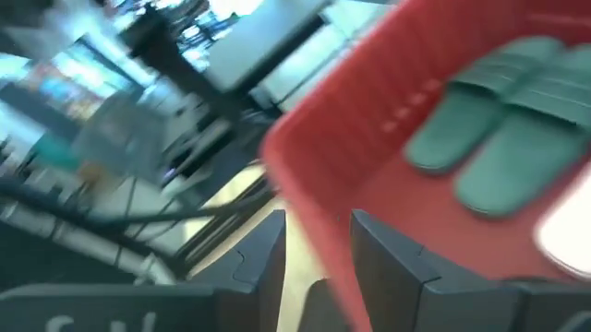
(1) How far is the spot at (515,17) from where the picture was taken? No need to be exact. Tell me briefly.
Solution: Roughly 45 cm.
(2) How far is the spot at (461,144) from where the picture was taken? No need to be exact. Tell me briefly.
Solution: Roughly 43 cm.
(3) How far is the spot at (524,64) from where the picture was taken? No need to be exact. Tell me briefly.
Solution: Roughly 41 cm.
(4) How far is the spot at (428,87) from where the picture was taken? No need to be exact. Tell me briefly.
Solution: Roughly 49 cm.
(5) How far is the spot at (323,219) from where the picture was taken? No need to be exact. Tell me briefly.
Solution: Roughly 31 cm.
